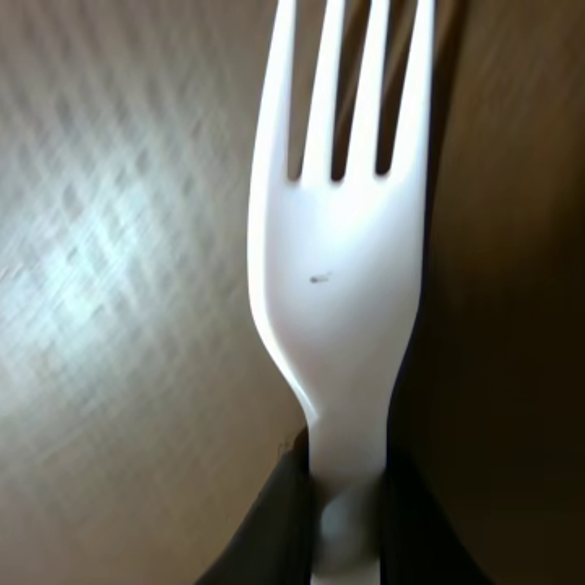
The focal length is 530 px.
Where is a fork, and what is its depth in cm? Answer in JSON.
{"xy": [337, 229], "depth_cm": 7.9}
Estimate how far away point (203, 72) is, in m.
0.072
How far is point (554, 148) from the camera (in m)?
0.074
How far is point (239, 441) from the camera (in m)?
0.096
